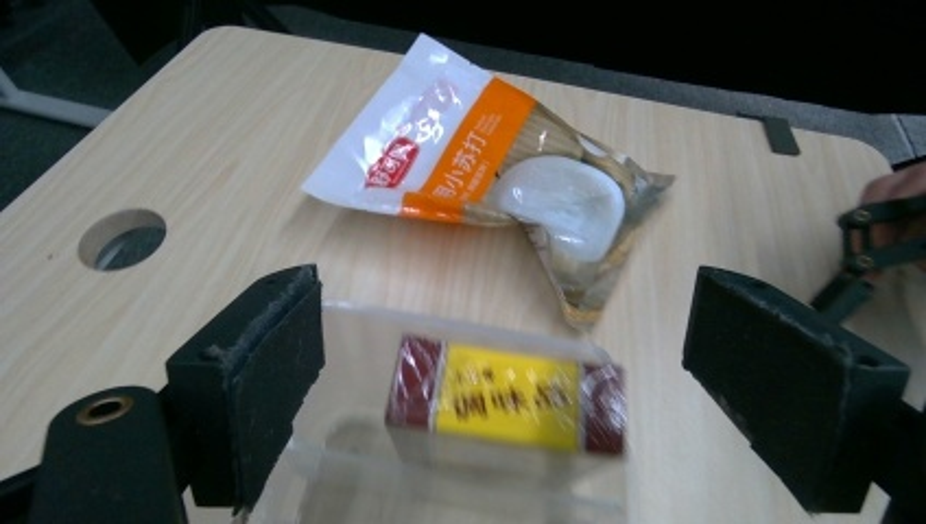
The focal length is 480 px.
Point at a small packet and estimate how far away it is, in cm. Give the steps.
Pixel: (455, 153)
Edge pixels: (362, 111), (626, 256)
Size in the image = √((626 − 362)² + (256 − 111)²) = 301 px
Actual size ≈ 19.7 cm
Distance = focal length × actual size / size in the image = 480 × 19.7 / 301 = 31.4 cm
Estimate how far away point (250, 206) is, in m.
0.315
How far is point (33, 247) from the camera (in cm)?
28.6
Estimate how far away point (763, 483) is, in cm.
23.1
